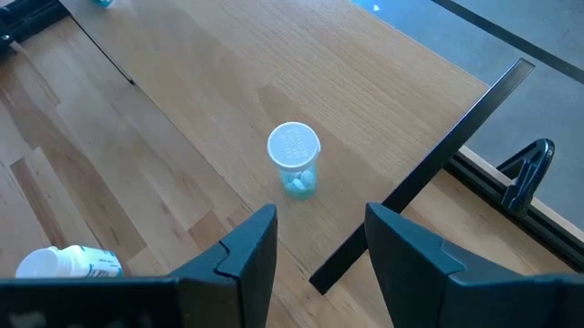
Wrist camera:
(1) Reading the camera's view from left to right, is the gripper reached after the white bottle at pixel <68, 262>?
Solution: yes
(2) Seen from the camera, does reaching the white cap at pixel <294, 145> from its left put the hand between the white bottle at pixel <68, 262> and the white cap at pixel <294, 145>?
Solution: yes
